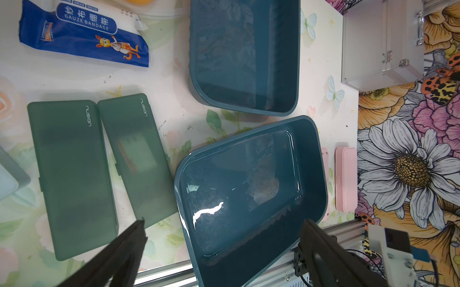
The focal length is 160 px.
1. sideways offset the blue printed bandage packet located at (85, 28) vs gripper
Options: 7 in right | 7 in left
7 in left
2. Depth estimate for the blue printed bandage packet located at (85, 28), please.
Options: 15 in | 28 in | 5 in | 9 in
9 in
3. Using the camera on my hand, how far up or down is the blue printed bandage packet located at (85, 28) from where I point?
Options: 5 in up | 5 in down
5 in up
